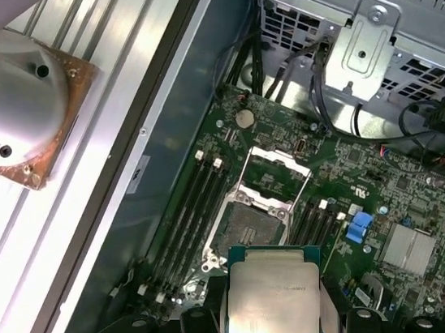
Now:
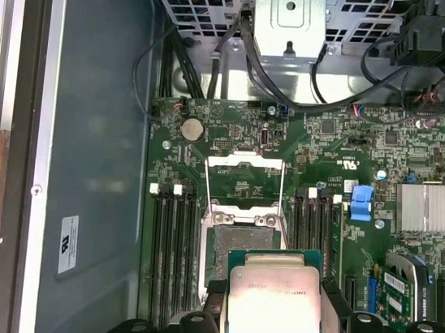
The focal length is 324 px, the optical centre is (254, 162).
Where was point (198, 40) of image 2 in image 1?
[274, 47]
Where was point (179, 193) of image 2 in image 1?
[217, 166]
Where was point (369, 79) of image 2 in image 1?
[402, 130]
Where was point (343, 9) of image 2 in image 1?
[401, 68]
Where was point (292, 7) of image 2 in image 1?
[363, 56]
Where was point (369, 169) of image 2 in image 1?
[374, 202]
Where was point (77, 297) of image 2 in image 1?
[126, 216]
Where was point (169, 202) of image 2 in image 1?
[206, 170]
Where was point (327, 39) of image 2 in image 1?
[380, 86]
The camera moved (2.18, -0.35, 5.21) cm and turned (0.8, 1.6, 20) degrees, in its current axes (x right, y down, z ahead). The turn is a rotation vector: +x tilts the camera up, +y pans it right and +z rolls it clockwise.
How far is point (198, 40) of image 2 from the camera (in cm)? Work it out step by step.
Same point in image 1: (274, 47)
Lens distortion: small
Without the rotation = (274, 47) rotated by (-0.8, -1.6, -20) degrees = (225, 54)
Disparity in x = 225 - 198 = 27 px
Pixels from centre = 225 - 254 = -29 px
Depth = (focal length * move right - pixels from centre * move ahead) / disparity = (324 * 2.18 - (-29) * 5.21) / 27 = (706.32 - (-151.09)) / 27 = 857.41 / 27 = 31.8 cm
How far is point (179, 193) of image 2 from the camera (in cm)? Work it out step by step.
Same point in image 1: (217, 166)
Lens distortion: small
Without the rotation = (217, 166) rotated by (-0.8, -1.6, -20) degrees = (212, 184)
Disparity in x = 212 - 179 = 33 px
Pixels from centre = 212 - 254 = -42 px
Depth = (focal length * move right - pixels from centre * move ahead) / disparity = (324 * 2.18 - (-42) * 5.21) / 33 = (706.32 - (-218.82)) / 33 = 925.14 / 33 = 28.0 cm
